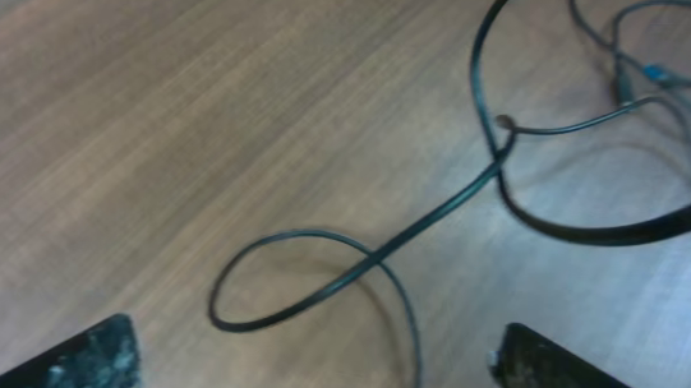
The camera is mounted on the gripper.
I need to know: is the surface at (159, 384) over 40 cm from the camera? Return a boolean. false
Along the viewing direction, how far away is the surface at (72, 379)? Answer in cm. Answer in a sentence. From where the picture was taken, the surface at (72, 379) is about 6.9 cm away.
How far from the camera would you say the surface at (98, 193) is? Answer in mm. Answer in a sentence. From the lens, the surface at (98, 193) is about 249 mm away.
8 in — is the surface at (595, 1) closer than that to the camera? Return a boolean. false
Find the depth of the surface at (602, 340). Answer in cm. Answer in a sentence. Along the camera's viewing axis, the surface at (602, 340) is 24.6 cm out.
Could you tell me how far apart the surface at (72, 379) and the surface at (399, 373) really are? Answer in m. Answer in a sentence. Between the surface at (72, 379) and the surface at (399, 373), the distance is 0.187 m.
